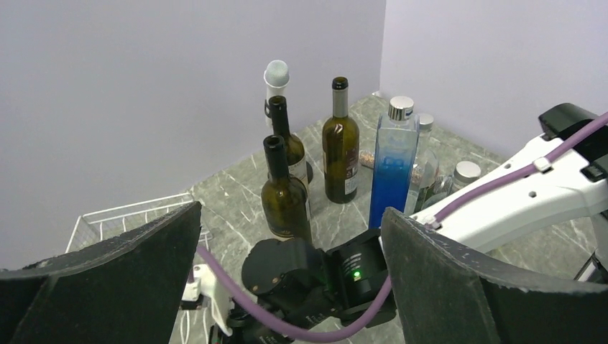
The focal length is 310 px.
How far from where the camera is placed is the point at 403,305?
120 mm

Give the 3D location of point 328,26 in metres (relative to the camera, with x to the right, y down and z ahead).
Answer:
(0.063, -0.383, 0.814)

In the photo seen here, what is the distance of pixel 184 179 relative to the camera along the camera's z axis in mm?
786

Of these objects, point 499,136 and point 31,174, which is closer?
point 31,174

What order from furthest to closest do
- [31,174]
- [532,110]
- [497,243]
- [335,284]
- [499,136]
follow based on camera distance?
1. [499,136]
2. [532,110]
3. [31,174]
4. [335,284]
5. [497,243]

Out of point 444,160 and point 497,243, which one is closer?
point 497,243

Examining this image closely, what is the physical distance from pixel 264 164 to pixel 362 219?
31.3 cm

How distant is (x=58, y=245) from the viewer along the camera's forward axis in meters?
0.68

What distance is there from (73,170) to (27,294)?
705 millimetres

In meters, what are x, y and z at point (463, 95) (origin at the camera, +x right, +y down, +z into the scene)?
(0.433, -0.206, 0.836)

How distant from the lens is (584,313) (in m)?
0.05

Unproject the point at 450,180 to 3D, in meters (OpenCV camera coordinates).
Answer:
(0.321, 0.019, 0.679)

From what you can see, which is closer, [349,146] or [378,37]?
[349,146]

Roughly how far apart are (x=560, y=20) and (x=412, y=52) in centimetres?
35.6

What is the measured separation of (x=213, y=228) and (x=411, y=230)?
64.0 centimetres

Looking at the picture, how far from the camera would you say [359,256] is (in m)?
0.32

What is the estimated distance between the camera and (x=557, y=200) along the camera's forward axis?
0.24m

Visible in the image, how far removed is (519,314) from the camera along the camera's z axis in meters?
0.06

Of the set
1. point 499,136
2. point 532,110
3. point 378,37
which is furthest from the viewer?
point 378,37

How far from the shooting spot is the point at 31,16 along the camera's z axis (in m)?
0.47

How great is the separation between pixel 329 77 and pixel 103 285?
0.90m

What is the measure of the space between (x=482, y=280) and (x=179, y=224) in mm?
100

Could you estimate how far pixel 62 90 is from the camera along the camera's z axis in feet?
1.76
